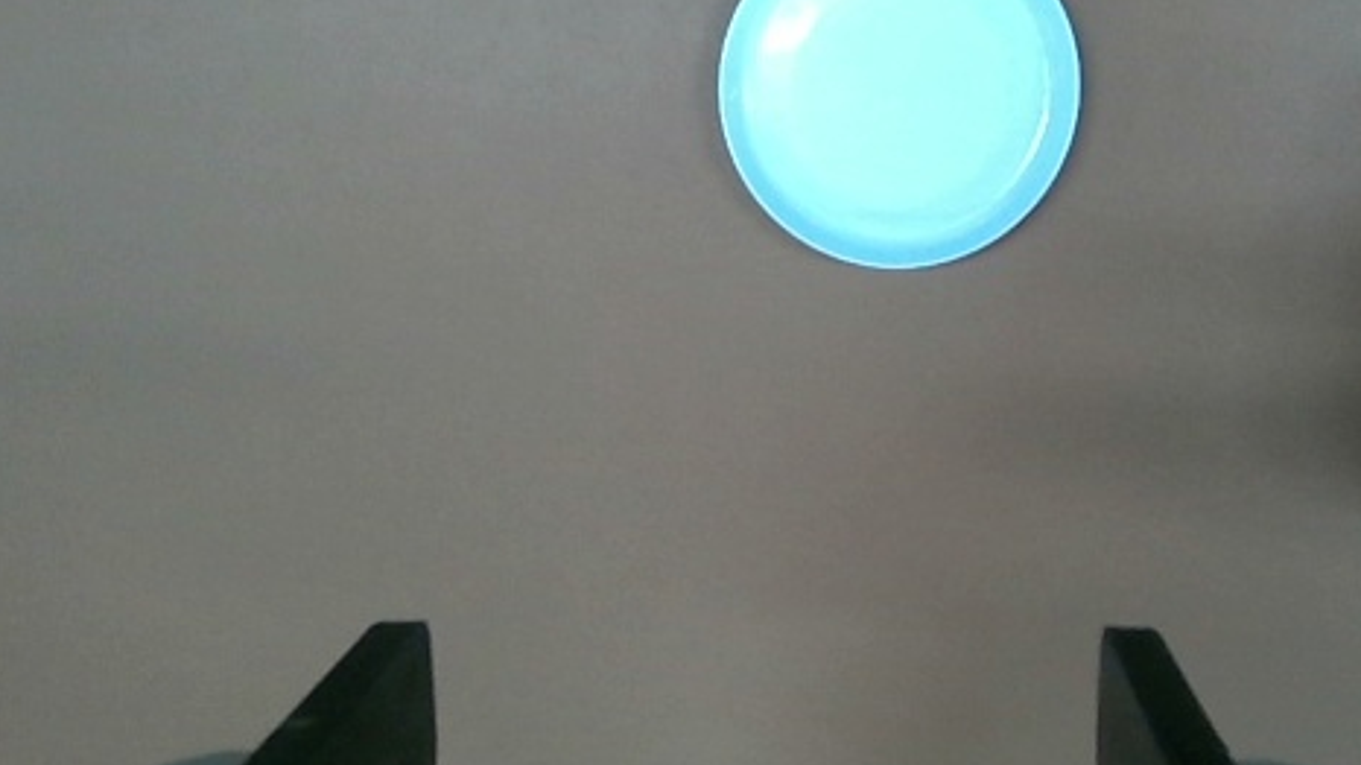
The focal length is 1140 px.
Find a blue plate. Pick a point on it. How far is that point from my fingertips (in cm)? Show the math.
Where the fingertips would meet: pixel (764, 691), depth ≈ 16.4 cm
Blue plate: pixel (901, 59), depth ≈ 59.2 cm
Forward = object depth − fingertip depth = 59.2 − 16.4 = 42.8 cm
Right of the fingertips ≈ 4.4 cm
Down from the fingertips ≈ -16.9 cm
Straight-line distance = √(forward² + right² + down²) = √(42.8² + 4.4² + (-16.9)²) = 46.2 cm
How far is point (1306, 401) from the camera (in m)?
0.61
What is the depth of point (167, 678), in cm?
67.9
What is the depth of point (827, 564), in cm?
64.2
